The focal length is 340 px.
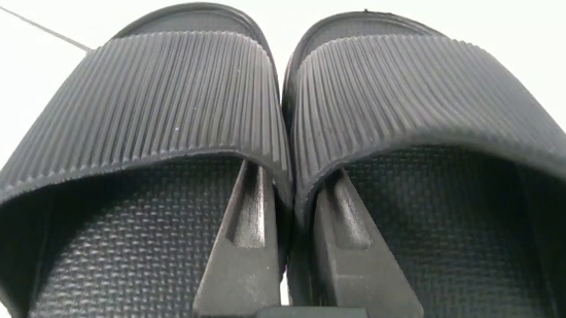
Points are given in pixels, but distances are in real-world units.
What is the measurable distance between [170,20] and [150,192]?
7.3 cm

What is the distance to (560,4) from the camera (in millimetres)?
337

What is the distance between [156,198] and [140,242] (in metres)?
0.019

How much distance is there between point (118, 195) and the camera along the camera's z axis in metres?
0.138

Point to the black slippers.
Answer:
(174,112)

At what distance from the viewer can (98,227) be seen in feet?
0.438

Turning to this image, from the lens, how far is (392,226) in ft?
0.435

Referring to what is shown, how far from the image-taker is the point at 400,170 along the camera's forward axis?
13.8cm

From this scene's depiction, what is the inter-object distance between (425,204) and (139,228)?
11.6 centimetres

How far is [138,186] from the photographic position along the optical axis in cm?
13.9

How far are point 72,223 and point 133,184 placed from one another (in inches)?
1.14

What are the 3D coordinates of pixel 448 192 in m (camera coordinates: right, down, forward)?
(0.066, 0.014, 0.138)

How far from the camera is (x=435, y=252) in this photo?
12.9 cm

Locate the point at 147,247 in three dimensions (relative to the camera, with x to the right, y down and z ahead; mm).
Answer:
(-54, 35, 129)

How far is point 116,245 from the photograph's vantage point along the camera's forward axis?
0.430 feet
